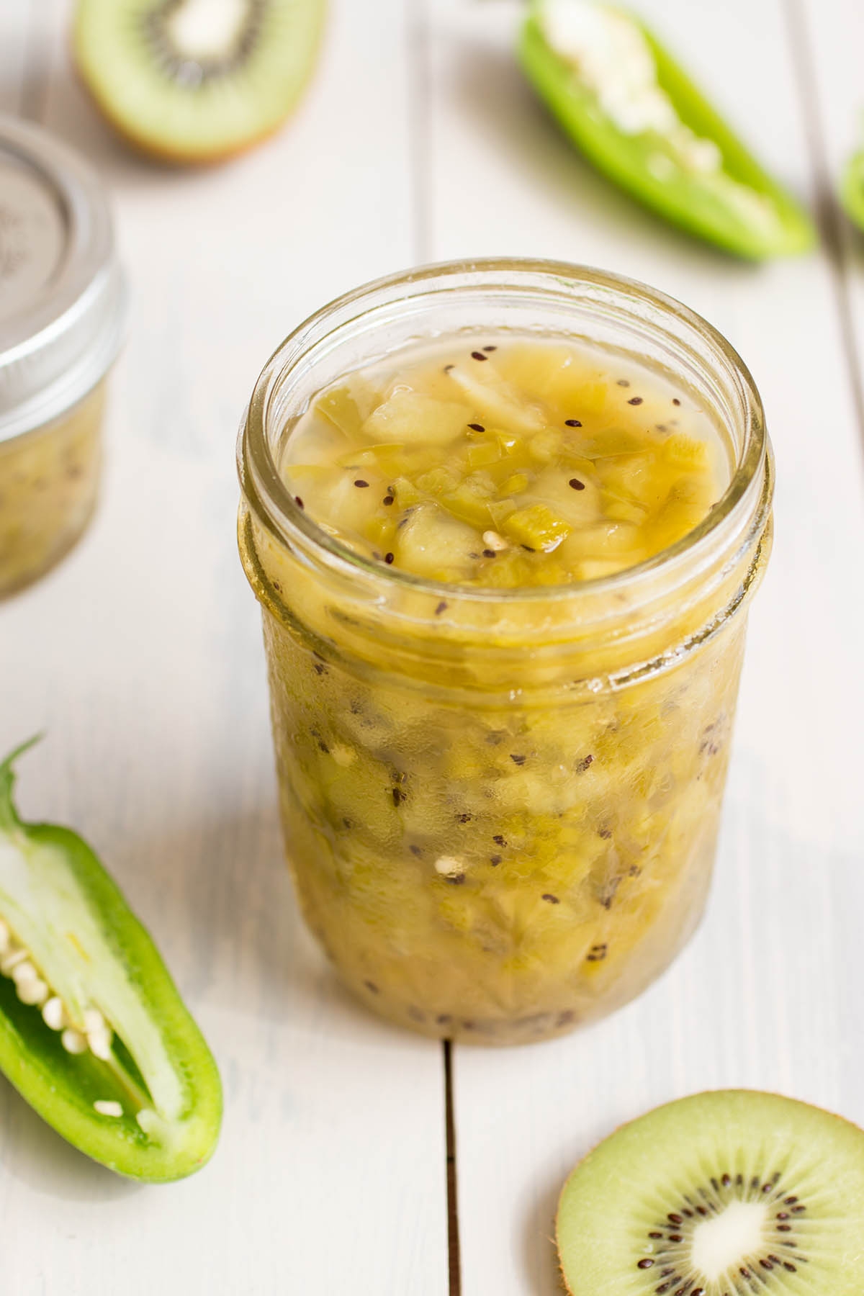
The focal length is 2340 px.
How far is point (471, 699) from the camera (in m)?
0.307
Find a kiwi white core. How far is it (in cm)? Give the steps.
Pixel: (728, 1238)
Opposite edges: (696, 1269), (765, 1205)
Size in the image = sqrt((765 - 696)^2 + (1269 - 1205)^2) = 94 px
Real size: about 1.3 cm
Depth = focal length * real size / size in the image = 2340 * 1.3 / 94 = 32.4 cm
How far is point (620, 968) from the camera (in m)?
0.356
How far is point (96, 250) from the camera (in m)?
0.437
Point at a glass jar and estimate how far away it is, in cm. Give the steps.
Pixel: (499, 701)
Opposite edges: (499, 1038), (512, 261)
Size in the image = sqrt((512 - 499)^2 + (1038 - 261)^2) = 777 px
Real size: about 10.9 cm
Depth = focal length * real size / size in the image = 2340 * 10.9 / 777 = 32.8 cm
